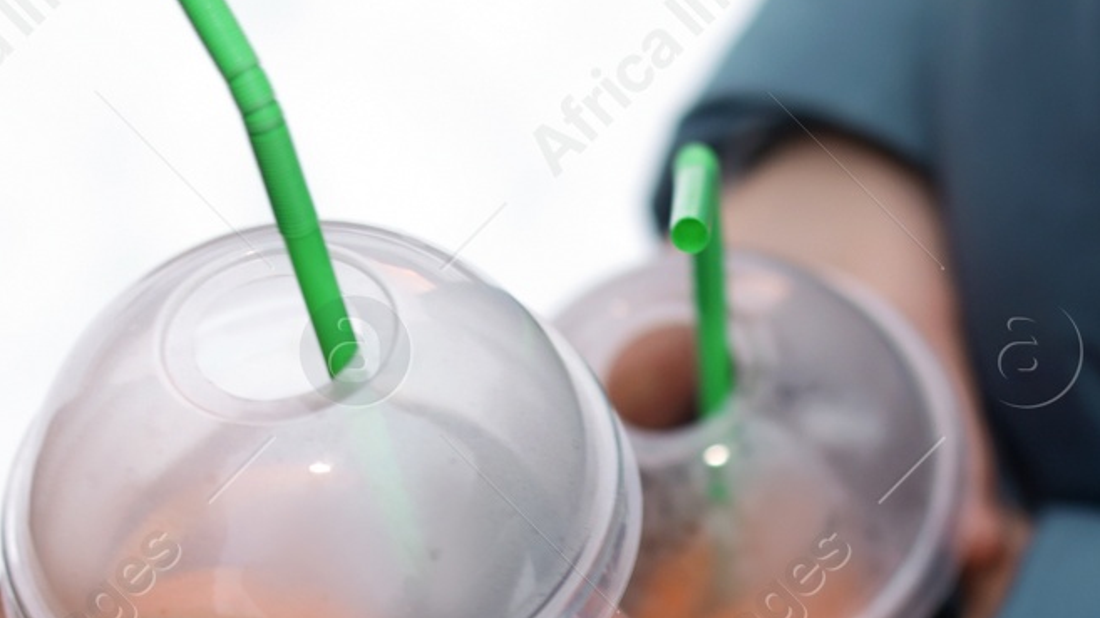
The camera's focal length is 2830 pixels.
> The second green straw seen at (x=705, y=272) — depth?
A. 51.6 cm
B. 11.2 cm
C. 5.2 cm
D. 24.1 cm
A
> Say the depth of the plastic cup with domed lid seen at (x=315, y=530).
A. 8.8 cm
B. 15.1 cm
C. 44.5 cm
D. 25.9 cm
C
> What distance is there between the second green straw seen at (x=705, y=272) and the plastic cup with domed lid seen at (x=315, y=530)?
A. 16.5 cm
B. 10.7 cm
B
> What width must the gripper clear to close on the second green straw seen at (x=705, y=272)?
0.6 cm
